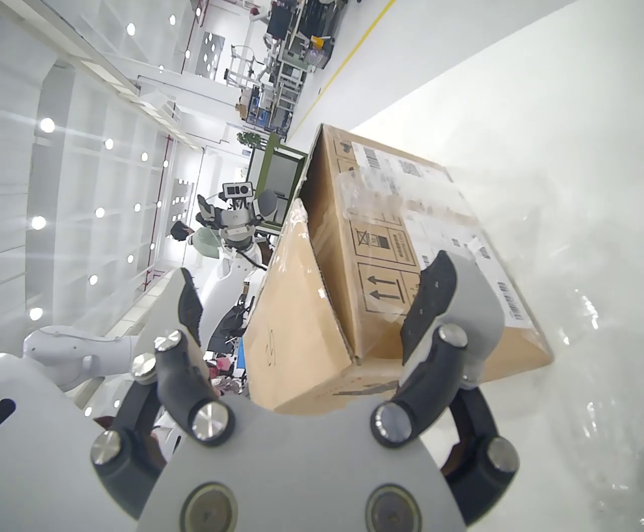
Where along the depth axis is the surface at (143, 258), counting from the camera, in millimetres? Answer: Close to 6490 mm.
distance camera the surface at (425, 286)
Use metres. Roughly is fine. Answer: Roughly 0.10 m from the viewpoint.
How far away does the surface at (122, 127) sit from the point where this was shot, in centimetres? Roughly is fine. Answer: Approximately 494 cm.
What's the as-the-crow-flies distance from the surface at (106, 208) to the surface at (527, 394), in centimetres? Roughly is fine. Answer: About 675 cm, straight-line.
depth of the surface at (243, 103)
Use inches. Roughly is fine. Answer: 218 in or so.
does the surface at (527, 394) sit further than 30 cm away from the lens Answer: nope
